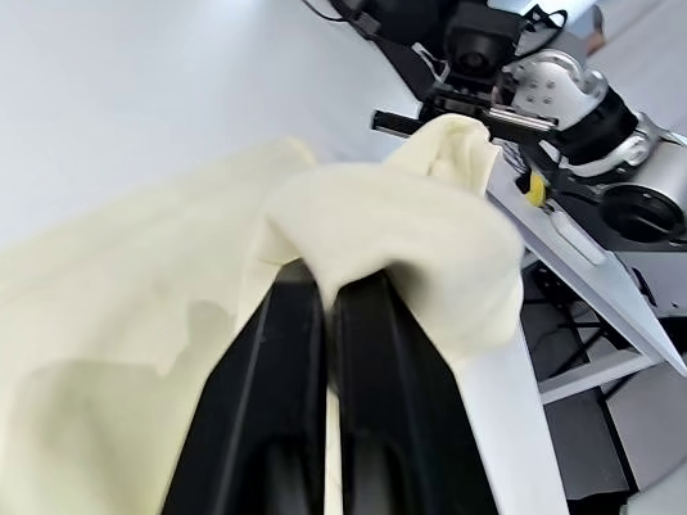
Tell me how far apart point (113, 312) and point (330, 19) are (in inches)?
27.21

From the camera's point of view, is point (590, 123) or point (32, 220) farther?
point (590, 123)

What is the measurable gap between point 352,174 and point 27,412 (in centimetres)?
14.5

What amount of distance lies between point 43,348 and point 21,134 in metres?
0.119

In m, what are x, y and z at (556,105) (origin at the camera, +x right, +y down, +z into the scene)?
(0.180, -0.128, 0.319)

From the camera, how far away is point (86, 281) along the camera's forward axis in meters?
0.181

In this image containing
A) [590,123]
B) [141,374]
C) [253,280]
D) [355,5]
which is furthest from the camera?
[355,5]

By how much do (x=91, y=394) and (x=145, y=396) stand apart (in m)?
0.019

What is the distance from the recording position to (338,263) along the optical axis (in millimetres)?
74

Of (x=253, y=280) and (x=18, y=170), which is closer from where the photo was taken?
(x=253, y=280)

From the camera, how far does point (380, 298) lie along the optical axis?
69 mm

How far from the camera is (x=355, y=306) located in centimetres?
6.8

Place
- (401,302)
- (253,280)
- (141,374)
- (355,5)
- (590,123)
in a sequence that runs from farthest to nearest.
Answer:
(355,5)
(590,123)
(141,374)
(253,280)
(401,302)

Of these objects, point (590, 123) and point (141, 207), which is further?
point (590, 123)

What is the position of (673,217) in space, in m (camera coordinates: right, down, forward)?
(0.295, -0.035, 0.335)

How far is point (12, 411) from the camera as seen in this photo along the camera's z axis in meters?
0.140

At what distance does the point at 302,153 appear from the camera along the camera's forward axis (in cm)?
36.9

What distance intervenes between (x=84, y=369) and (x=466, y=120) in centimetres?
22.7

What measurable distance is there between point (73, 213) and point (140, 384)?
0.092 metres

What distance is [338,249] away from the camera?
7.7 centimetres

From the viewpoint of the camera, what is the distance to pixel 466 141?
22.4 centimetres

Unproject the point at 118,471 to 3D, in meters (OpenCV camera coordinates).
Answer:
(-0.083, 0.079, 0.148)

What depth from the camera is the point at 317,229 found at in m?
0.081
